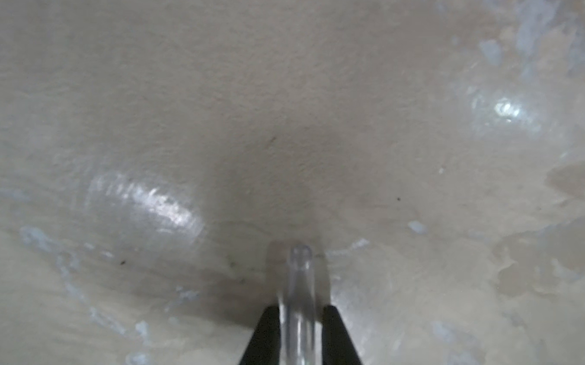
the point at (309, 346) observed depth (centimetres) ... 9.8
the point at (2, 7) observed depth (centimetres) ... 6.7
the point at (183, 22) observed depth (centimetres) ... 7.0
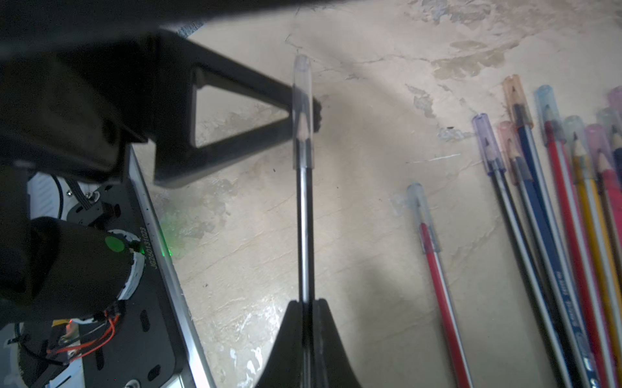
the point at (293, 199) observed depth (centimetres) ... 18.8
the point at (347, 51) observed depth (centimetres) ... 24.1
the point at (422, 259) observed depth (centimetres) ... 14.9
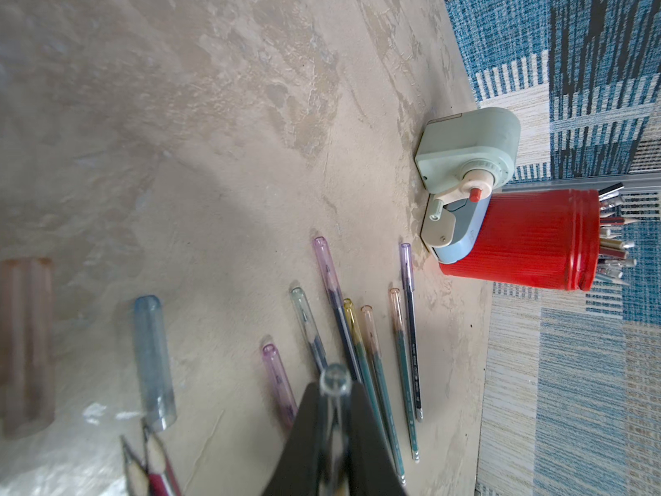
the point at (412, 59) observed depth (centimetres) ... 27.9
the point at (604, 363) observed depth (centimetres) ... 57.9
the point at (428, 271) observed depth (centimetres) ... 32.8
